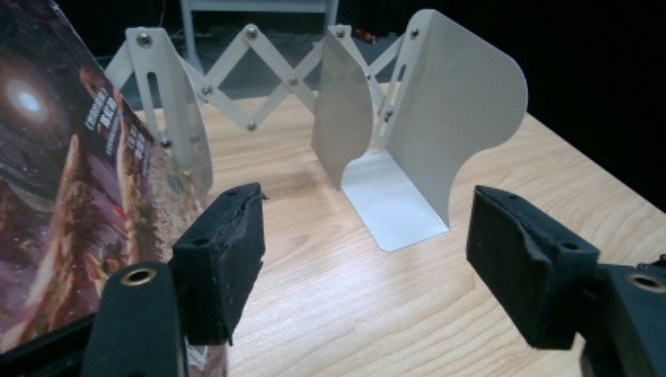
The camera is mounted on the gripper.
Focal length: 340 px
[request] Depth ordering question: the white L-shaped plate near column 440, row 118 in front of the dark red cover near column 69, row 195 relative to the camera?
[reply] No
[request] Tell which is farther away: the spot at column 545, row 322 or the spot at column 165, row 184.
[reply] The spot at column 165, row 184
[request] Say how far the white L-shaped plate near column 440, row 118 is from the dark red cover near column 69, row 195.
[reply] 30.0 centimeters
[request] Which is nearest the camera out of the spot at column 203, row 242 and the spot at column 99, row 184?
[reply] The spot at column 203, row 242
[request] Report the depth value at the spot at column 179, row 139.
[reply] 29.1 centimeters
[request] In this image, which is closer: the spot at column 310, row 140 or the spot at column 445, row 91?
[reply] The spot at column 445, row 91
